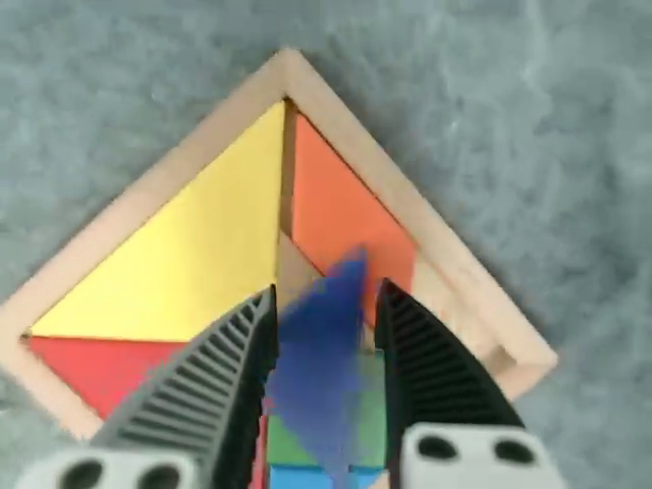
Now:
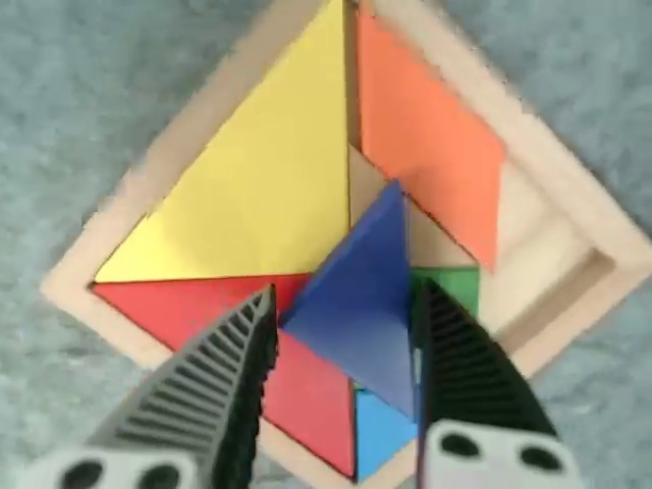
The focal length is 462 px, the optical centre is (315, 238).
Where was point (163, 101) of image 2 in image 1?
[119, 176]
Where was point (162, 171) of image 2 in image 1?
[108, 238]
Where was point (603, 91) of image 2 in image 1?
[503, 205]
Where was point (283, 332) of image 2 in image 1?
hidden
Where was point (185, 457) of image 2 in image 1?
on the gripper
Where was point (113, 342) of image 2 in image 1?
[37, 397]
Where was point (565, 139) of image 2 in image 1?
[472, 243]
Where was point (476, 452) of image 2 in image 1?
on the gripper
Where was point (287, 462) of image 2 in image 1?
out of view
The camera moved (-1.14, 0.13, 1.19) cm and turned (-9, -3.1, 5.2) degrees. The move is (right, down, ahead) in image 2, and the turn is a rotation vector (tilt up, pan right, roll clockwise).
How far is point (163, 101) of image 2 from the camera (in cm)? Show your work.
Same point in image 1: (119, 176)
Lens distortion: small
With the camera's turn undone = (119, 176) rotated by (9, 3.1, -5.2) degrees = (134, 120)
Shift in x = 134 − 163 = -29 px
Pixels from centre = 134 − 315 = -181 px
Depth = (focal length × move right − pixels from centre × move ahead) / shift = (462 × (-1.14) − (-181) × 1.19) / (-29) = (-526.68 − (-215.39)) / (-29) = -311.29 / (-29) = 10.7 cm
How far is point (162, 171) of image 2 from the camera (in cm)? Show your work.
Same point in image 1: (108, 238)
Lens distortion: small
With the camera's turn undone = (108, 238) rotated by (9, 3.1, -5.2) degrees = (133, 183)
Shift in x = 133 − 162 = -29 px
Pixels from centre = 133 − 315 = -182 px
Depth = (focal length × move right − pixels from centre × move ahead) / shift = (462 × (-1.14) − (-182) × 1.19) / (-29) = (-526.68 − (-216.58)) / (-29) = -310.1 / (-29) = 10.7 cm
